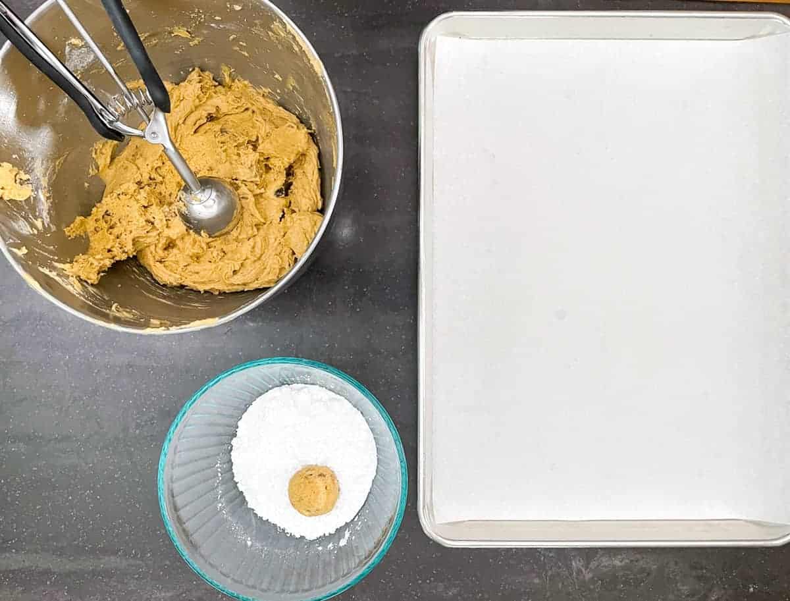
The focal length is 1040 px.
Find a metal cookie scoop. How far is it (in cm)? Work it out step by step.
Location: (196, 192)
Opposite edges: (151, 114), (226, 232)
Apparent span = sqrt((226 - 151)^2 + (232 - 114)^2) = 140 px
Real span ≈ 10.6 cm
Depth = focal length * real span / apparent span = 1040 * 10.6 / 140 = 78.7 cm
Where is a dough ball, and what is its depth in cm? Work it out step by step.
Location: (313, 490)
Opposite edges: (299, 512), (328, 469)
Apparent span = sqrt((328 - 299)^2 + (512 - 469)^2) = 52 px
Real span ≈ 4.2 cm
Depth = focal length * real span / apparent span = 1040 * 4.2 / 52 = 84.0 cm
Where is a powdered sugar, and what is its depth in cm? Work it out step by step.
Location: (300, 445)
Opposite edges: (262, 395), (346, 521)
Apparent span = sqrt((346 - 262)^2 + (521 - 395)^2) = 151 px
Real span ≈ 12.3 cm
Depth = focal length * real span / apparent span = 1040 * 12.3 / 151 = 84.7 cm
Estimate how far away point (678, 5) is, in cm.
88.7
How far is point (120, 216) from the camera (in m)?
0.81
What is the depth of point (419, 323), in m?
0.87
